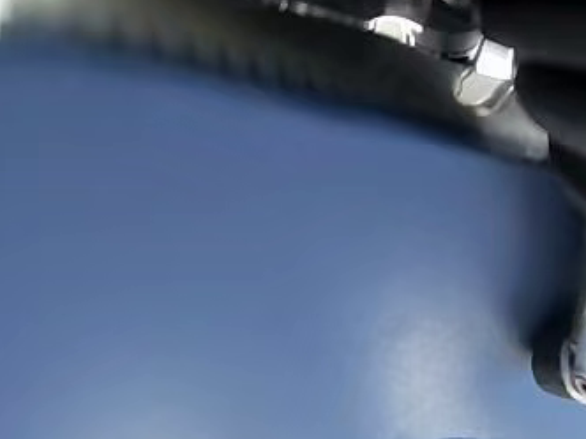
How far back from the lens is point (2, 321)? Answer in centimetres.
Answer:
~7.4 cm
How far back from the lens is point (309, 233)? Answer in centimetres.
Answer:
~8.0 cm
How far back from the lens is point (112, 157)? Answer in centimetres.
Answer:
~7.1 cm
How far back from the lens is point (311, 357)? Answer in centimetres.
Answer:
~9.5 cm
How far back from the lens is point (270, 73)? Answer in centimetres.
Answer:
~7.3 cm
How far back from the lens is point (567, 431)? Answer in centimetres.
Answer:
~12.7 cm
